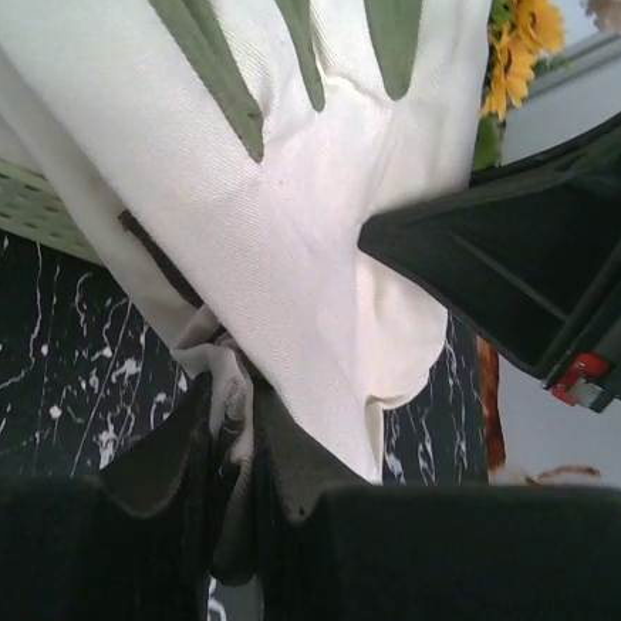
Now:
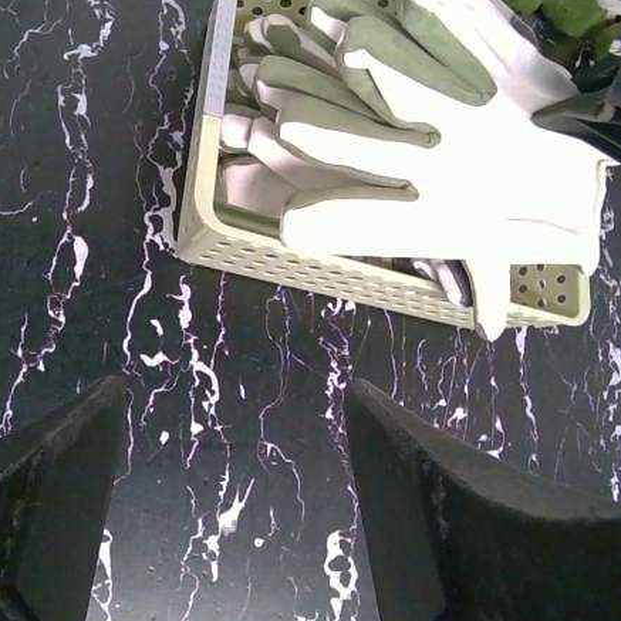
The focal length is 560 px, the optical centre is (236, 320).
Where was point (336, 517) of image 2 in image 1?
out of view
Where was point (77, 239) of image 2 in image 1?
out of view
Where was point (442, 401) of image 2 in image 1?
[107, 350]
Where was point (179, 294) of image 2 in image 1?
out of view
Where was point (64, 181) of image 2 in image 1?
out of view
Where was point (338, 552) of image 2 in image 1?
out of view
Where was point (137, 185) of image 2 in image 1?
out of view
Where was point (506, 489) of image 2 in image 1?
on the gripper
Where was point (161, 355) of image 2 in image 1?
out of view
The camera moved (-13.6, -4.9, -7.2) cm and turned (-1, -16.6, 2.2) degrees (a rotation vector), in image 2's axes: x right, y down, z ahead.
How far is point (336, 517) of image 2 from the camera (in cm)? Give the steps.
Match in image 1: out of view, so can't triangulate
Depth ≈ 37.5 cm
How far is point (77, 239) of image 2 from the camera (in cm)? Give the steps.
Match in image 1: out of view, so can't triangulate
Depth ≈ 34.1 cm
